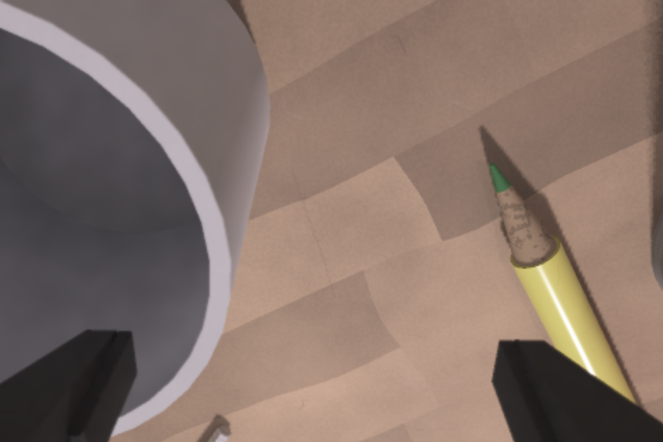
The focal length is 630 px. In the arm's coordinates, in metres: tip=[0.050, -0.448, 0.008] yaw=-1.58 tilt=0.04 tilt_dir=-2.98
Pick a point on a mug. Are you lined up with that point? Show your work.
Mug: at (57, 190)
Spot straight below the gripper: (318, 168)
Error right in the picture ≈ -0.068 m
Error up in the picture ≈ -0.007 m
Picture right, in the arm's axes = (cos(yaw), sin(yaw)) = (cos(-1.58), sin(-1.58)) = (-0.009, -1.000)
Picture up, in the arm's axes = (-sin(yaw), cos(yaw)) = (1.000, -0.009)
Move = error right × picture right + error up × picture up = -0.068 × (-0.009, -1.000) + (-0.007) × (1.000, -0.009) = (-0.006, 0.068) m
Goal = tip + move = (0.050, -0.448) + (-0.006, 0.068) = (0.044, -0.380) m
Length of the move = √((-0.006)² + 0.068²) = 0.068 m
Lined up (within 0.02 m)? 0.068 ≥ 0.02, so no
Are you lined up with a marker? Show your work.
Marker: at (555, 287)
Spot straight below the gripper: (318, 168)
Error right in the picture ≈ 0.064 m
Error up in the picture ≈ -0.027 m
Picture right, in the arm's axes = (cos(yaw), sin(yaw)) = (cos(-1.58), sin(-1.58)) = (-0.009, -1.000)
Picture up, in the arm's axes = (-sin(yaw), cos(yaw)) = (1.000, -0.009)
Move = error right × picture right + error up × picture up = 0.064 × (-0.009, -1.000) + (-0.027) × (1.000, -0.009) = (-0.028, -0.064) m
Goal = tip + move = (0.050, -0.448) + (-0.028, -0.064) = (0.022, -0.512) m
Length of the move = √((-0.028)² + (-0.064)²) = 0.070 m
Lined up (within 0.02 m)? 0.070 ≥ 0.02, so no
